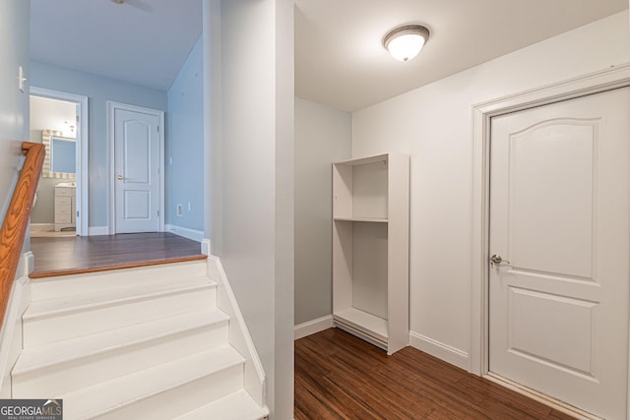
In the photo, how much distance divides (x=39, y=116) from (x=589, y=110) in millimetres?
8580

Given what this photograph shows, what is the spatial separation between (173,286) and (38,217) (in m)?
6.31

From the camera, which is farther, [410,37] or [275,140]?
[410,37]

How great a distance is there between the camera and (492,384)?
2.06m

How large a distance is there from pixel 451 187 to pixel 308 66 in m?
1.58

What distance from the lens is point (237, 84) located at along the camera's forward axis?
6.08 feet

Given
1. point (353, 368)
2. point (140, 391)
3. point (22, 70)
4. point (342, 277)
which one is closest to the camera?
point (140, 391)

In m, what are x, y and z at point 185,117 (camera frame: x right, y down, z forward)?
(-1.87, -1.34, 4.00)

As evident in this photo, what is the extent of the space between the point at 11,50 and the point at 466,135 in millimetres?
2956

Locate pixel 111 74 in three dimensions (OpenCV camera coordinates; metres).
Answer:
(-3.09, -2.07, 4.21)

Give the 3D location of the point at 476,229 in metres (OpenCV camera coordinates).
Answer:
(1.28, 0.16, 2.19)

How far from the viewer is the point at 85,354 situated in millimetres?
1381

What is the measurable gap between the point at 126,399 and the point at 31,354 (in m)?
0.53

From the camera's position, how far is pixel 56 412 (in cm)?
123

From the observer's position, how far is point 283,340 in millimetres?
1541

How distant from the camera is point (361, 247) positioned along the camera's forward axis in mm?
3193

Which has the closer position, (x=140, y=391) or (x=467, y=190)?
(x=140, y=391)

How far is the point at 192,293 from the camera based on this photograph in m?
1.93

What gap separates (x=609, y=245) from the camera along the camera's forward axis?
1.67m

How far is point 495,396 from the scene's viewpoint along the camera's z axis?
1924mm

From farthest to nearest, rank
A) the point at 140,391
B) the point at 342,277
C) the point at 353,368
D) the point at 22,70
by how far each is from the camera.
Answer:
the point at 342,277
the point at 353,368
the point at 22,70
the point at 140,391

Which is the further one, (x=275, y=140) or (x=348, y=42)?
(x=348, y=42)

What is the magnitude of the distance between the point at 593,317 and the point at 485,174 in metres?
1.12
